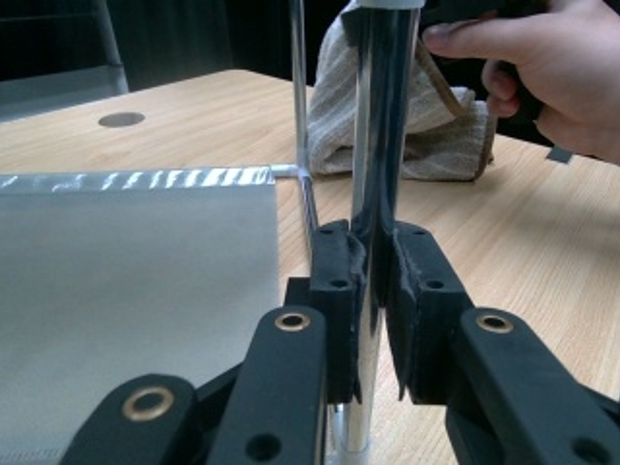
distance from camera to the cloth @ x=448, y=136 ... 36.6 centimetres.
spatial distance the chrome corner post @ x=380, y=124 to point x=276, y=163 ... 32.4 centimetres.
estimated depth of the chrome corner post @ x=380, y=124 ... 8.5 centimetres.
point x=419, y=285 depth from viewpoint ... 7.8 centimetres.
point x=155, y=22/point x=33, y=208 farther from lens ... Point x=155, y=22.
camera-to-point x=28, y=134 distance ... 45.6 centimetres.
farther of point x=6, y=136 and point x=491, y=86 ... Point x=6, y=136.
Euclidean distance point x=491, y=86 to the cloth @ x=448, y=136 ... 8.5 centimetres.
